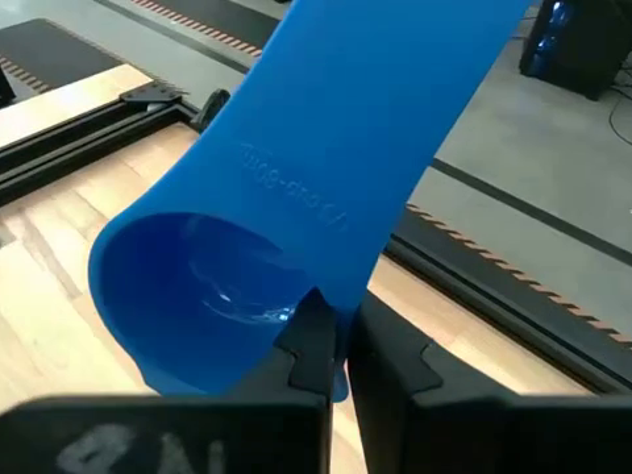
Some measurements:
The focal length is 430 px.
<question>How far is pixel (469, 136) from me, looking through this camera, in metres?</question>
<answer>2.229 m</answer>
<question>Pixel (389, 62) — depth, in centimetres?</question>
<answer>9.2 cm</answer>
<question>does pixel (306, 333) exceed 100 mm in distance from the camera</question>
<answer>no</answer>
